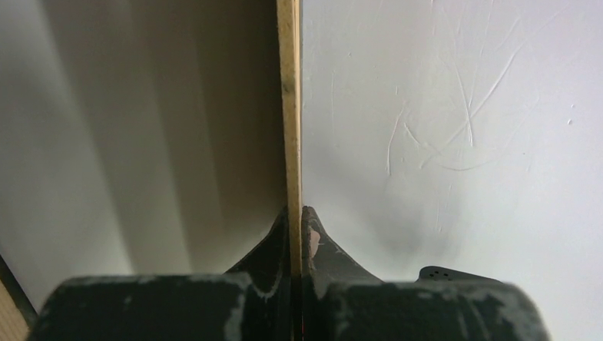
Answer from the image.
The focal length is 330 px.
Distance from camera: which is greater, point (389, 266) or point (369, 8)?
point (389, 266)

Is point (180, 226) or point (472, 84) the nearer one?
point (180, 226)

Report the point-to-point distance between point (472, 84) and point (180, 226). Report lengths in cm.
42.7 centimeters

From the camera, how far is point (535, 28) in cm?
41.0 centimeters

